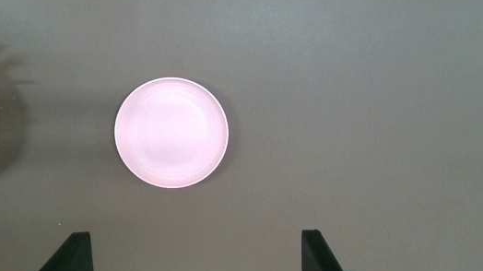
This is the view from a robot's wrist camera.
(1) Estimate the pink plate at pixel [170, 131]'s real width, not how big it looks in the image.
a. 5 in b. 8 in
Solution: b. 8 in
